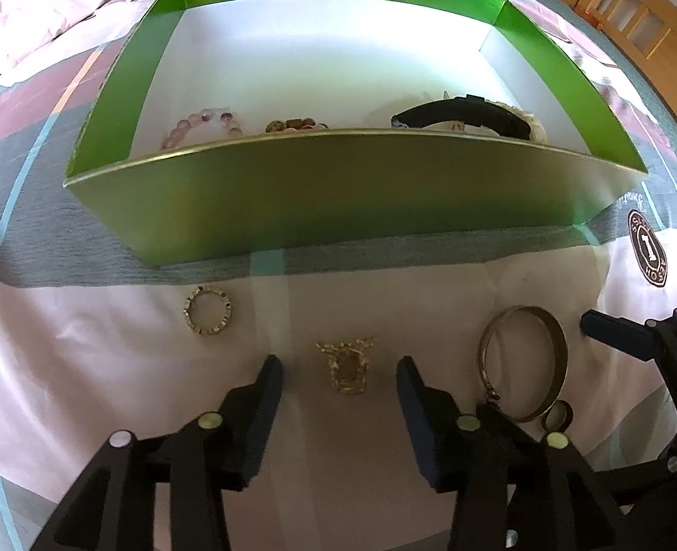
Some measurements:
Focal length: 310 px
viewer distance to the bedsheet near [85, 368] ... 10.7 centimetres
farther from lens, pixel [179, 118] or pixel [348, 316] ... Pixel [179, 118]
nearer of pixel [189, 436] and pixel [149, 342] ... Pixel [189, 436]
